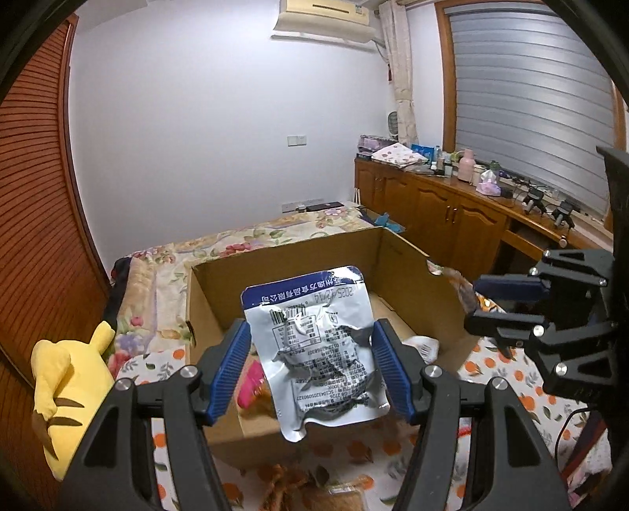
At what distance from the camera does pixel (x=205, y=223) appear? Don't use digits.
one thousand eight hundred sixty-seven millimetres
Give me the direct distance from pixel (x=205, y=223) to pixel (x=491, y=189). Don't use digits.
two thousand one hundred thirteen millimetres
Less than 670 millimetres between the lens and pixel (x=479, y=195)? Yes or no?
no
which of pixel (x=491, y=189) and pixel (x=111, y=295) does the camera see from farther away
pixel (x=491, y=189)
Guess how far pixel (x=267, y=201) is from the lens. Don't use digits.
two thousand sixteen millimetres
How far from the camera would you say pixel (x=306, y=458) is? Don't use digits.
one hundred ninety-one millimetres
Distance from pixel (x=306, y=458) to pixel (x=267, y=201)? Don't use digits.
two thousand millimetres
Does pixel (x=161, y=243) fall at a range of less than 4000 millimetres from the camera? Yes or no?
yes
